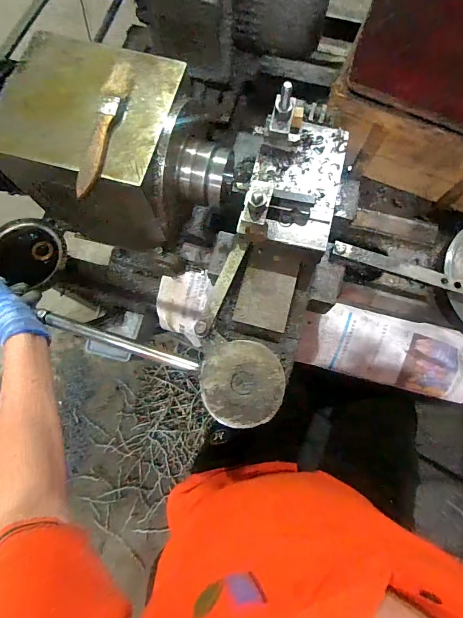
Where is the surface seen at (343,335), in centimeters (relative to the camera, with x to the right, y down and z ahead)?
(18.6, 4.3, 56.7)

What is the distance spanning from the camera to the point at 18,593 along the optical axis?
24.8 cm

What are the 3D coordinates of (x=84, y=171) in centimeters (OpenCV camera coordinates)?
(-13.9, -13.0, 33.1)

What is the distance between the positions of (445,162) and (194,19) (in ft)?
1.467

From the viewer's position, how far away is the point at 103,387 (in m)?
1.309

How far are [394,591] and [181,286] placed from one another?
469mm

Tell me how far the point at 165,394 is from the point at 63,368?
430mm

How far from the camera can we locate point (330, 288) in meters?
0.469

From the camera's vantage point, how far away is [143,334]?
796mm

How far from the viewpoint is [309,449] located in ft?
1.759

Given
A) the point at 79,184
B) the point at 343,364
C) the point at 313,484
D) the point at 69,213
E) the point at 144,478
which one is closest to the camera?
the point at 79,184

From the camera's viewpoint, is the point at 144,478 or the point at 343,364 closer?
the point at 343,364

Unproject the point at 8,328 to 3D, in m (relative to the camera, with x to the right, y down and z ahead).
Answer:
(-0.264, 0.023, 0.424)

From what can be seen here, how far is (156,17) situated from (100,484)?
131.1 cm

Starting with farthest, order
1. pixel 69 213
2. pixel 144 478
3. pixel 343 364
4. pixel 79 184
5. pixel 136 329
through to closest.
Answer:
1. pixel 144 478
2. pixel 136 329
3. pixel 343 364
4. pixel 69 213
5. pixel 79 184

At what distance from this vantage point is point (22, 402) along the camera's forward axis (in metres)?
0.381

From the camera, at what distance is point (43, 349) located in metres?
0.441

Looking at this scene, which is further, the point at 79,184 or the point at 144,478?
the point at 144,478

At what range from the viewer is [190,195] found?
15.81 inches

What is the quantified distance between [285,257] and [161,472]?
40.94 inches

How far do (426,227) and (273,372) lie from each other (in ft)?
1.055

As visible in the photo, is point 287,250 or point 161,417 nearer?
point 287,250

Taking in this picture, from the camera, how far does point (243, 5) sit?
0.486 metres
